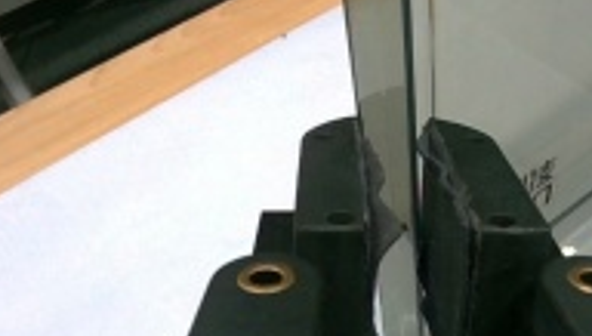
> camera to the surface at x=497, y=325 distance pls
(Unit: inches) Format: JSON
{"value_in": 3.1}
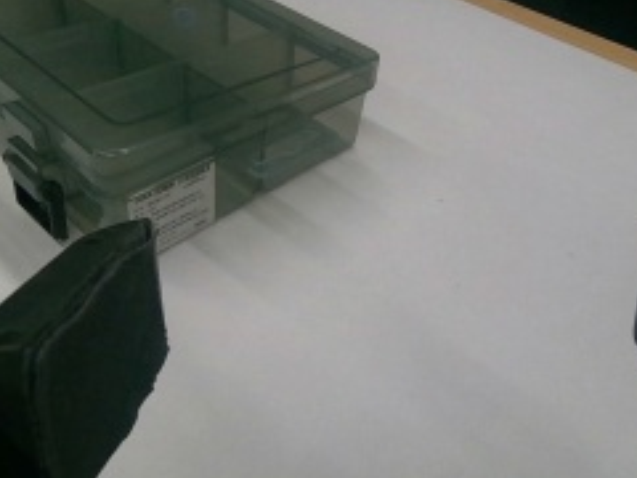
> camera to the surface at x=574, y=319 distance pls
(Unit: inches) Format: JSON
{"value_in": 8.2}
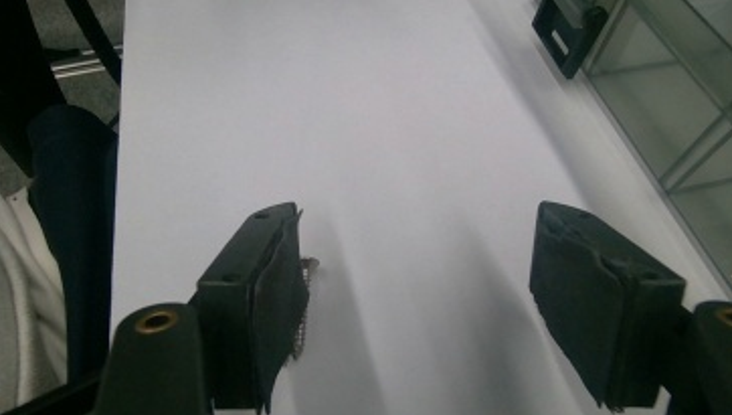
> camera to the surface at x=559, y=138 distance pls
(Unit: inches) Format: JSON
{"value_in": 5.4}
